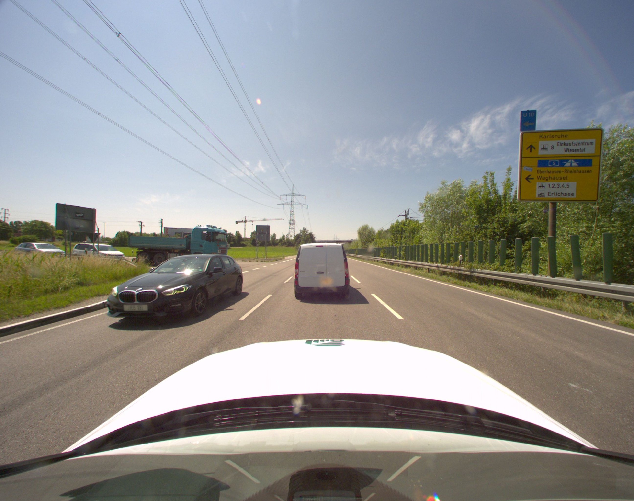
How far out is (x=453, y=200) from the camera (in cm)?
1734

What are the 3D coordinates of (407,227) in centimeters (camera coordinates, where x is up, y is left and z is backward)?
(240, -978, -2708)

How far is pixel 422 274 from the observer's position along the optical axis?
567 inches

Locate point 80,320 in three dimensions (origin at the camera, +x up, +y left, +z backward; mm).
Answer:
(-1607, 5538, -5445)

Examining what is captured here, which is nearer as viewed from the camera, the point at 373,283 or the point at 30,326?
the point at 30,326

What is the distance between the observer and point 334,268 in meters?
7.20

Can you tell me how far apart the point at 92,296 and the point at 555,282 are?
13.5 metres

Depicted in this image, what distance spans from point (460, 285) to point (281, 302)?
299 inches

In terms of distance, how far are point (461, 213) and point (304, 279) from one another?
1506cm

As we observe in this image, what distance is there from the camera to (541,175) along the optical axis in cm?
846

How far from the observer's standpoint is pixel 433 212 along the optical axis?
18961 millimetres

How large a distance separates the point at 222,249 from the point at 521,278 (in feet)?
63.6

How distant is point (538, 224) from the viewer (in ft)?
35.8

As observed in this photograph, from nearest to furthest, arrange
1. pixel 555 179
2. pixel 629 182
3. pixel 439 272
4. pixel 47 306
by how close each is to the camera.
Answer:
pixel 47 306 → pixel 555 179 → pixel 629 182 → pixel 439 272

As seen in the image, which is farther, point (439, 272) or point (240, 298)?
point (439, 272)

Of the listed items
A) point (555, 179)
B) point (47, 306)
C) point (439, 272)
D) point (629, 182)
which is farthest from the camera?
point (439, 272)

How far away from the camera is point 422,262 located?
16.3m

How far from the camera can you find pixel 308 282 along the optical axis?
719 centimetres

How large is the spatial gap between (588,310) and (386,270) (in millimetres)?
12574

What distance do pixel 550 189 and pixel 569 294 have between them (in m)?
3.92

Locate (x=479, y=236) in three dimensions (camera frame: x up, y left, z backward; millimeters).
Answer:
(736, -9324, -13987)

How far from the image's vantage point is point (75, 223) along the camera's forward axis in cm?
1524

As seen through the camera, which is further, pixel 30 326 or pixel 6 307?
pixel 6 307
